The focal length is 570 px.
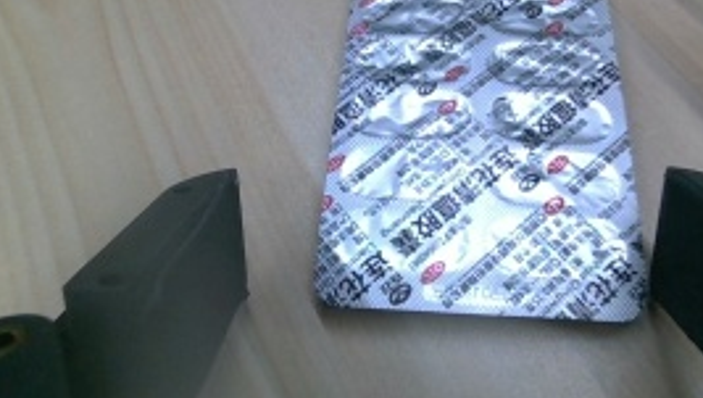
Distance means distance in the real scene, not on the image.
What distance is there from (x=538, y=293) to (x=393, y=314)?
26 mm

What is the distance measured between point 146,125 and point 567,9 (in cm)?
9.9

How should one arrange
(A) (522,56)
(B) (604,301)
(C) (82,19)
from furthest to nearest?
1. (C) (82,19)
2. (A) (522,56)
3. (B) (604,301)

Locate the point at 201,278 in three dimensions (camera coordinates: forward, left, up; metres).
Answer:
(0.078, 0.020, -0.010)

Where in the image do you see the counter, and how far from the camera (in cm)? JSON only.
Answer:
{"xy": [40, 48], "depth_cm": 14.4}

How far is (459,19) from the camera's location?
0.417ft

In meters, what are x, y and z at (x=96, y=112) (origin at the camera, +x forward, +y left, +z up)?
(0.134, 0.058, 0.020)

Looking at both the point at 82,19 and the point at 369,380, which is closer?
the point at 369,380

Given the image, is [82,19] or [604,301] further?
[82,19]

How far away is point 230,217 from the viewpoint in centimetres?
8.8

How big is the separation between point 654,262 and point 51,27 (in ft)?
0.487

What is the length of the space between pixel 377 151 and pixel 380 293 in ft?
0.095

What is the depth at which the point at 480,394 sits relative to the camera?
0.324 feet

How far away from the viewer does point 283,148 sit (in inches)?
4.89

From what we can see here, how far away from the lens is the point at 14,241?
122mm

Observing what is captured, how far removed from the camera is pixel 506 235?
10.4 cm

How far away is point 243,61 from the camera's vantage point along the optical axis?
0.445ft

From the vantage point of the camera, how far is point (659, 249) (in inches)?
3.47
